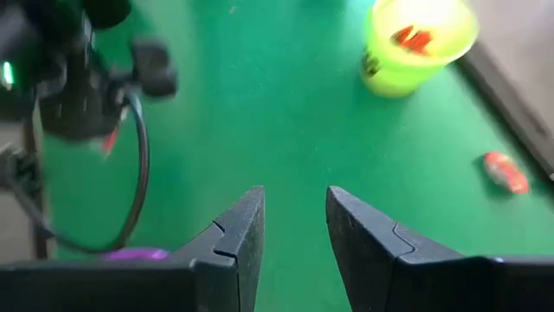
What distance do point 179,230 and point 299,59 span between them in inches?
13.73

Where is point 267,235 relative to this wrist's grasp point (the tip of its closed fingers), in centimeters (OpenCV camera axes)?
(-2.0, 9.3, 28.4)

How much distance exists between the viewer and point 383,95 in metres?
0.49

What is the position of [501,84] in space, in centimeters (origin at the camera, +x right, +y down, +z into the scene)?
(43.0, -13.4, 52.7)

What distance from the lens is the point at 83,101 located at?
25.0cm

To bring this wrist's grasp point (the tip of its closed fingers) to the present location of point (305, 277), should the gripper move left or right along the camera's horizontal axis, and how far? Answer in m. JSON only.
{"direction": "right", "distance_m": 0.032}

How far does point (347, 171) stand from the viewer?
43.4 centimetres

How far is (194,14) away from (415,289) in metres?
0.59

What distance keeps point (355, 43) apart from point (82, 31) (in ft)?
1.44

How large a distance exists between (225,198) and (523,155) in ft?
1.59

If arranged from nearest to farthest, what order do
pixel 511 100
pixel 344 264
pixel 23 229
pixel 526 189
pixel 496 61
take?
pixel 344 264
pixel 23 229
pixel 526 189
pixel 511 100
pixel 496 61

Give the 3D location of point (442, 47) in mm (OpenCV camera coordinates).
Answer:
(271, -174, 448)

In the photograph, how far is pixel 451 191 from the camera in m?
0.43

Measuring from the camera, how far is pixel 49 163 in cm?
41.5

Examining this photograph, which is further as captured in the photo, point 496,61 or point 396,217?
point 496,61

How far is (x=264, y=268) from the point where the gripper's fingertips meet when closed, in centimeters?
30.0

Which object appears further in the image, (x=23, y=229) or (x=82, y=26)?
(x=23, y=229)

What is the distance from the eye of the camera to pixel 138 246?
380 millimetres

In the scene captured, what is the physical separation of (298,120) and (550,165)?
1.310ft

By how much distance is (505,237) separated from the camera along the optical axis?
40.7 centimetres

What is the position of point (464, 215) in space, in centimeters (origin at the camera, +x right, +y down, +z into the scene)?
(28.4, 9.0, 41.7)

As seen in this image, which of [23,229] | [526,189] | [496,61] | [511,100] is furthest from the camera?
[496,61]

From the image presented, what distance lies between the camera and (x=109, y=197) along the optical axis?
0.40 metres

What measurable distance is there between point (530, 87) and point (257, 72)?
542 millimetres

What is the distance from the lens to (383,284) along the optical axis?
6.3cm

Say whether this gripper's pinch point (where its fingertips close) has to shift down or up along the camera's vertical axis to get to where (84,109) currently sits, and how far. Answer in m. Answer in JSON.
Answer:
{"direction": "up", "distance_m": 0.059}

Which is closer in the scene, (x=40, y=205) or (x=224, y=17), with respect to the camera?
(x=40, y=205)
